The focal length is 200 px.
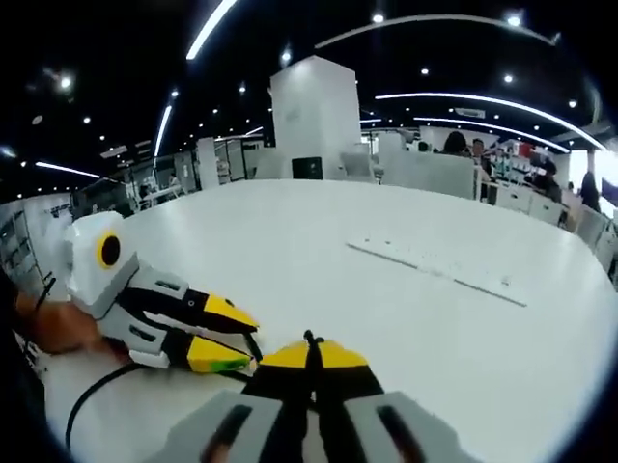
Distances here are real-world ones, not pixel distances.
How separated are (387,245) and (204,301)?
0.27 m

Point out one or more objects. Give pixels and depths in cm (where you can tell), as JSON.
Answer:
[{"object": "strip", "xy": [435, 268], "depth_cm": 23.7}, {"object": "cable", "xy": [86, 394]}, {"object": "white pillar", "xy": [313, 117], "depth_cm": 236.9}]

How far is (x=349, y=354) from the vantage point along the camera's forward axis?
8.7 centimetres

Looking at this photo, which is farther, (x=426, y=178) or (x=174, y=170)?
(x=174, y=170)

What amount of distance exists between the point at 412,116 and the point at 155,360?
22.671ft

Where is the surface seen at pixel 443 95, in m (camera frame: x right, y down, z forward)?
(3.135, -3.526, 3.050)

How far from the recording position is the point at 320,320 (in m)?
0.18

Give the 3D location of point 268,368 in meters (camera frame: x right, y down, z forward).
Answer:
(-0.018, 0.052, 0.072)

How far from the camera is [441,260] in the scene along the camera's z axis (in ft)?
0.82

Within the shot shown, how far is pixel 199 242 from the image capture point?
40.5 centimetres

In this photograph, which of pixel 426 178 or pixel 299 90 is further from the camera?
pixel 299 90

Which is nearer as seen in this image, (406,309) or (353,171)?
(406,309)

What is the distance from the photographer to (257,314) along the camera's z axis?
0.652 feet

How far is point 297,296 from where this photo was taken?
22.1 centimetres

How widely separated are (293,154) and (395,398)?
315.4 centimetres

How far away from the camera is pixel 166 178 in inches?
205.96

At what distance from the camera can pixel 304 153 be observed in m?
2.71

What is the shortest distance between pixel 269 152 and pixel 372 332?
3.38m
